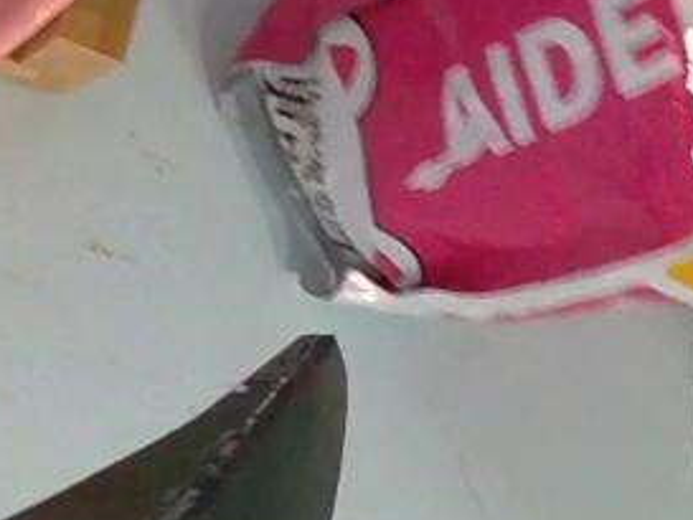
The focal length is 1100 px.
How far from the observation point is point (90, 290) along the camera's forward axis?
0.968 feet

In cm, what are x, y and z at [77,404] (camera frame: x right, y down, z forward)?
(-6.6, 3.6, 29.2)

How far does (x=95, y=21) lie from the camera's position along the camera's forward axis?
0.252 meters

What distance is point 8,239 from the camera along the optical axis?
285mm

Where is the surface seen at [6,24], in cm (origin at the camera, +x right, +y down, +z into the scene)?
(-6.7, -4.8, 23.2)

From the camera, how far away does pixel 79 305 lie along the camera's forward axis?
293mm

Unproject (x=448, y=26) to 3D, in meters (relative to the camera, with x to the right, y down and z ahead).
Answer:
(0.024, -0.055, 0.253)

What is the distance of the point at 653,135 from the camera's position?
225 millimetres

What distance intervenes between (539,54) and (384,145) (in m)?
0.056

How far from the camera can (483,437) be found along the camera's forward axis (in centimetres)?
36.0

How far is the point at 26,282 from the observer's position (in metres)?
0.287

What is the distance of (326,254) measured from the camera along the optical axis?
321 mm

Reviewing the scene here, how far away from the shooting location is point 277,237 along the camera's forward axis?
12.78 inches
